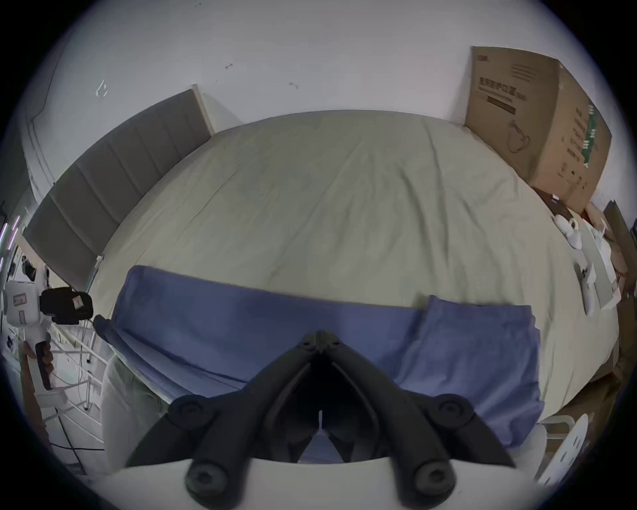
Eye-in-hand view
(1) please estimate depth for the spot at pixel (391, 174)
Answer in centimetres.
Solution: approximately 34.5 cm
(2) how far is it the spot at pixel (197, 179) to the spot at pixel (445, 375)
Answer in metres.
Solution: approximately 0.691 m
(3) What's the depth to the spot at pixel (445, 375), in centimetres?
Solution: approximately 12.7 cm
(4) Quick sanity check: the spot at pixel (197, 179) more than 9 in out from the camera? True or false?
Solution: true
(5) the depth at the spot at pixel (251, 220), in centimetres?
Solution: approximately 31.0 cm
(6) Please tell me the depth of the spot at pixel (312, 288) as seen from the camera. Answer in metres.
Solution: approximately 0.222 m
